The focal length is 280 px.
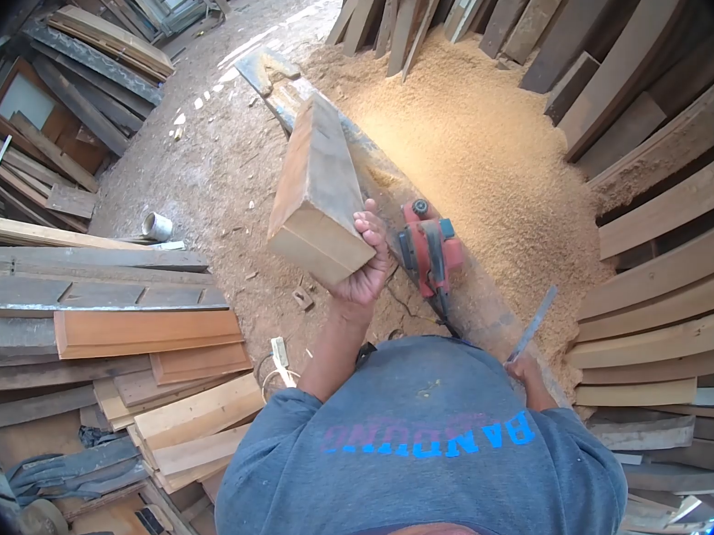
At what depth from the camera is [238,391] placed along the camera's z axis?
1231 mm

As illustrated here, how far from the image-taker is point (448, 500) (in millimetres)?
152

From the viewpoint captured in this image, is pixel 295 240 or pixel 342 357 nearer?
pixel 295 240

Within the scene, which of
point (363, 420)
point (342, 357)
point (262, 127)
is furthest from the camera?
point (262, 127)

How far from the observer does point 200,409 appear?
993mm

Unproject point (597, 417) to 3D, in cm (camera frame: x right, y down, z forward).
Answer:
(128.7, 79.9, 93.1)

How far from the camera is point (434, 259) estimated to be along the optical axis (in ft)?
2.099

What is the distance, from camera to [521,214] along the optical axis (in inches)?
33.41

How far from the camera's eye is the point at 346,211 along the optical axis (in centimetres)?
34.2

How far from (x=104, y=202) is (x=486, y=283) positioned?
329.4 cm

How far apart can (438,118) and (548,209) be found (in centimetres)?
63.0

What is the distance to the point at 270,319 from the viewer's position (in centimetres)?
146.5

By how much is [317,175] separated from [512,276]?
906 millimetres

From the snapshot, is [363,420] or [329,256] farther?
[329,256]

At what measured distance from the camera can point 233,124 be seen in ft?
6.120

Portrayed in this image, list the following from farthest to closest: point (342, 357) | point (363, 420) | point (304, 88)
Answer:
point (304, 88) > point (342, 357) > point (363, 420)

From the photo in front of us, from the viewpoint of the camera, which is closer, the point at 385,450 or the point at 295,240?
the point at 385,450

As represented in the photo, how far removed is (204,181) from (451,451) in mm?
2097

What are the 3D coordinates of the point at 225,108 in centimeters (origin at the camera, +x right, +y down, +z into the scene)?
(-110.9, -134.0, 192.1)

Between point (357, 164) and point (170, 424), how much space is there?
122.2cm

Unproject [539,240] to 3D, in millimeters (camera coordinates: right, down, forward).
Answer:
(633, -95, 833)

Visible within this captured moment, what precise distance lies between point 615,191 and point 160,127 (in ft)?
10.932

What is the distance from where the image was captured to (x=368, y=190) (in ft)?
2.690
